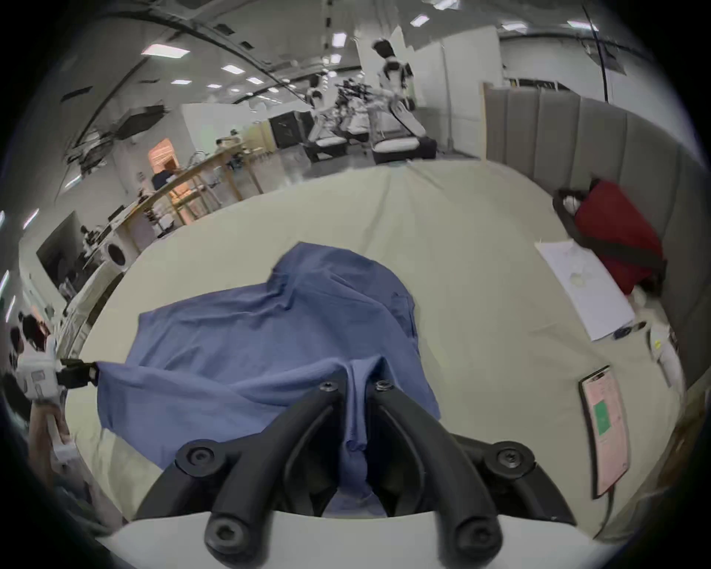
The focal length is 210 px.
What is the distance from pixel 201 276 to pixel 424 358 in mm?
520

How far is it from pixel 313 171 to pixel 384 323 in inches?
125.03

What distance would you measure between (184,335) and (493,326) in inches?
19.05

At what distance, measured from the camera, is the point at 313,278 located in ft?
0.87

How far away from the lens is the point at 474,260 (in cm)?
30.1

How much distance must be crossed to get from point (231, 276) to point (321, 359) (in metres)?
0.31

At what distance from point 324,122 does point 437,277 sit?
358.6 cm

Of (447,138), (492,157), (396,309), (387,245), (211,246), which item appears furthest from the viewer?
(447,138)

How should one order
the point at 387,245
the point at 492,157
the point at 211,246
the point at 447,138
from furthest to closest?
the point at 447,138 > the point at 492,157 > the point at 211,246 > the point at 387,245

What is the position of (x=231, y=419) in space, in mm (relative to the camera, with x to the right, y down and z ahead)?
(-119, 129, 151)

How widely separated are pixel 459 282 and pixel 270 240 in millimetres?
418

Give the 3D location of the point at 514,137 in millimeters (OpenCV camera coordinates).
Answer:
(562, -519, 476)

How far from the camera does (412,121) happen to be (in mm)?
1707

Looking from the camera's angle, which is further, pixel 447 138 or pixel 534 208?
pixel 447 138

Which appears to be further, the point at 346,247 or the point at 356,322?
the point at 346,247

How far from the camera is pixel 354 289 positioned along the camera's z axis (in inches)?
10.44

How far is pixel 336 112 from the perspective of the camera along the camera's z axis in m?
2.70

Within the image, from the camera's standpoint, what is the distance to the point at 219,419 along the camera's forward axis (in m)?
0.15

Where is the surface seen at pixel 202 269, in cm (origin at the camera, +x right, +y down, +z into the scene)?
(-40.3, -4.0, 45.8)

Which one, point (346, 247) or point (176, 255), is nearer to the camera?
point (346, 247)

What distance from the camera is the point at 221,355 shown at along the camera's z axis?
25.1 centimetres

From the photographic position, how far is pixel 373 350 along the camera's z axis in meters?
0.21

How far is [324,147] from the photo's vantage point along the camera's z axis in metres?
2.88
